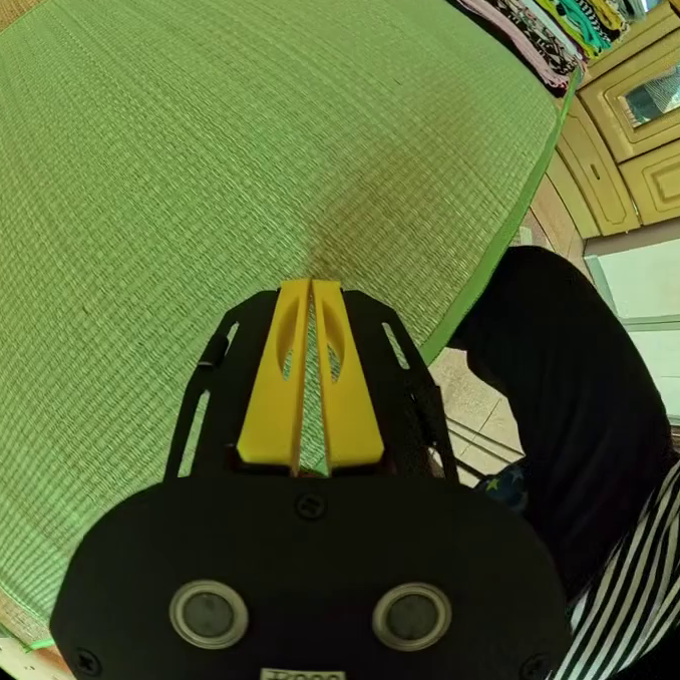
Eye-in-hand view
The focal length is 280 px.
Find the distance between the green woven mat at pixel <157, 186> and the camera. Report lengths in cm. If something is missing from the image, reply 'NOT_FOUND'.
Its depth is about 14 centimetres.
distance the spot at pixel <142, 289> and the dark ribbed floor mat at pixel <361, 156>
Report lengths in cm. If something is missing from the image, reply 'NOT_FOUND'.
NOT_FOUND
